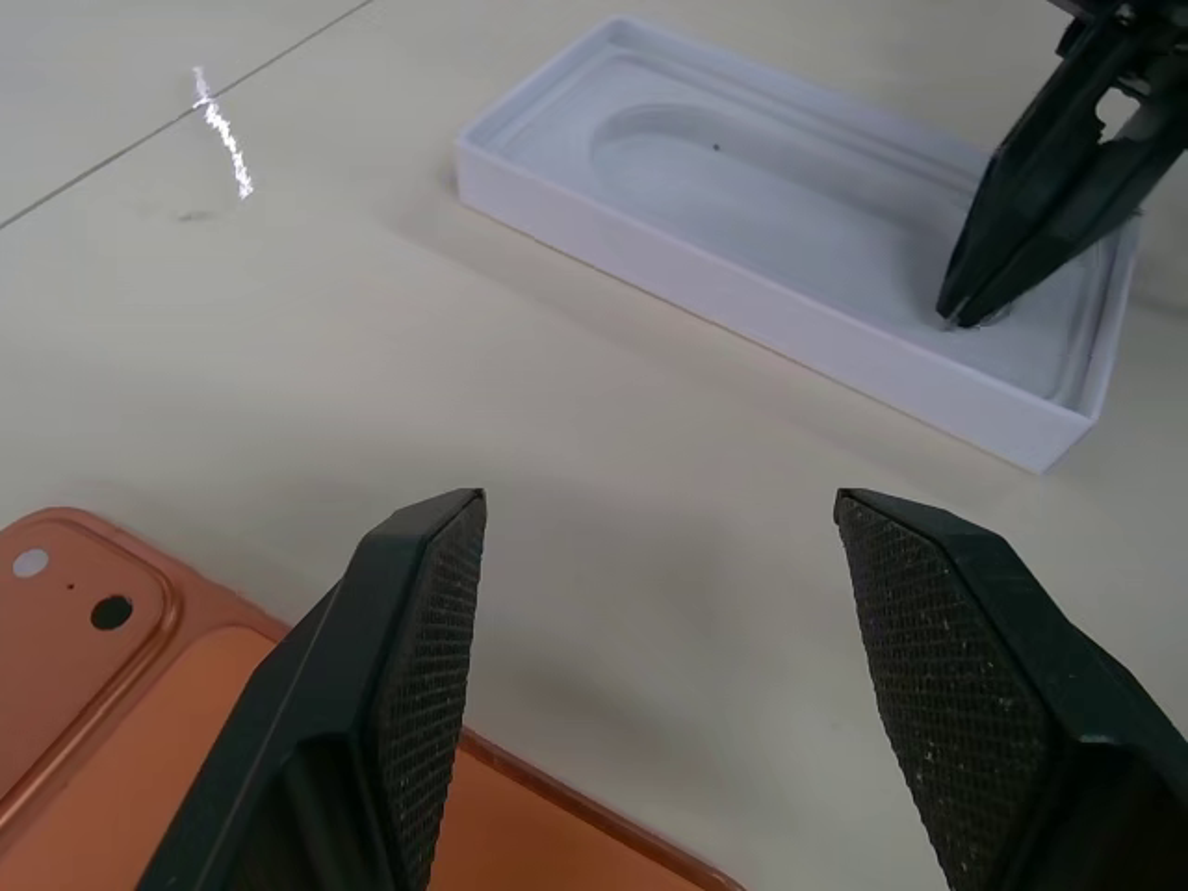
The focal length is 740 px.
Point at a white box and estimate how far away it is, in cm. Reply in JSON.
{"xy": [761, 199], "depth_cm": 22.0}
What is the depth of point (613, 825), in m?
0.116
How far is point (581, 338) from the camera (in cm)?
17.9
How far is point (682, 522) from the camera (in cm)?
14.7
